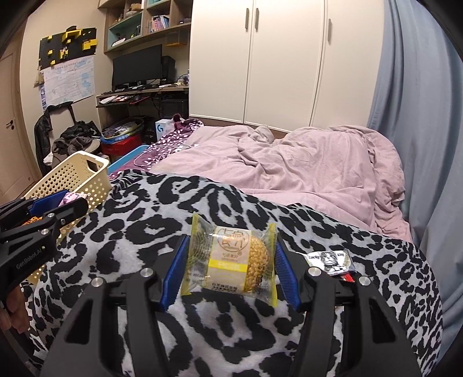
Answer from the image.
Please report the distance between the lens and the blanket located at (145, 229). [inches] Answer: 8.9
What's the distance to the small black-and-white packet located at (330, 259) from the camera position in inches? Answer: 7.5
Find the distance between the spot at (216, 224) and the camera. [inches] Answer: 9.6
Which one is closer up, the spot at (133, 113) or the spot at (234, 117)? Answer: spot at (234, 117)
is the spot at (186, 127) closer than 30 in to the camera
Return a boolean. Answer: false
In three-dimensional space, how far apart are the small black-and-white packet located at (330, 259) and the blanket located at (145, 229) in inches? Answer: 10.0
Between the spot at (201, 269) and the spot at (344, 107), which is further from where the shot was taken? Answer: spot at (344, 107)
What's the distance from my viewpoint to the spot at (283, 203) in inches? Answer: 17.3
